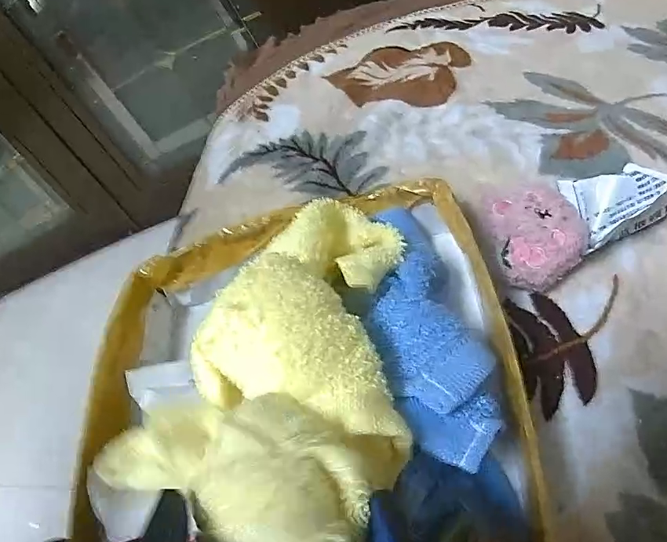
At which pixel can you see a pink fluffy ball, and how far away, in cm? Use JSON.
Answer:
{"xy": [534, 234], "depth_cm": 21.3}

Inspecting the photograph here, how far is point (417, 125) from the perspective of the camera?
1.115 ft

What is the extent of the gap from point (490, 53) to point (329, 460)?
39.1 centimetres

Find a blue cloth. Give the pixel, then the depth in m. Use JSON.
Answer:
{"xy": [432, 356], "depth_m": 0.162}

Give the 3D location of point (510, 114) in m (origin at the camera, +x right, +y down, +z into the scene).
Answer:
(0.124, -0.115, 0.315)

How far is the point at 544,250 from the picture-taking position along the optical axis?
0.21 meters

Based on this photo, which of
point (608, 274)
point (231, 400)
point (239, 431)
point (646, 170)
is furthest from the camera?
point (646, 170)

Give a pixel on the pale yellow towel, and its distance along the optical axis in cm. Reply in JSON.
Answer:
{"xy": [283, 521], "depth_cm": 9.9}

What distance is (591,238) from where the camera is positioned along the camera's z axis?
0.711 ft

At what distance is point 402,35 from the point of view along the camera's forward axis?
46.3 cm

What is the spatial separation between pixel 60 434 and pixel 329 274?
1.06m

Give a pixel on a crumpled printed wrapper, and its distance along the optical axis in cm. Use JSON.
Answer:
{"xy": [621, 203], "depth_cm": 21.4}

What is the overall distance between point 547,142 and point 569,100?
0.07 meters

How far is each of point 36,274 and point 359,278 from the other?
5.651 feet

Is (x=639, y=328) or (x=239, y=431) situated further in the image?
(x=639, y=328)

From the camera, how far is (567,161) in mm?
256

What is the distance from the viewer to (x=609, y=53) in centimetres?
34.6

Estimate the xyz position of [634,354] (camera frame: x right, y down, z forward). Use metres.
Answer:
(0.136, 0.029, 0.186)

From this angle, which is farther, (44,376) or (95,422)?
(44,376)

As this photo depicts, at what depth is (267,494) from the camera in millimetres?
105

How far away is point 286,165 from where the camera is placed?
37.2cm
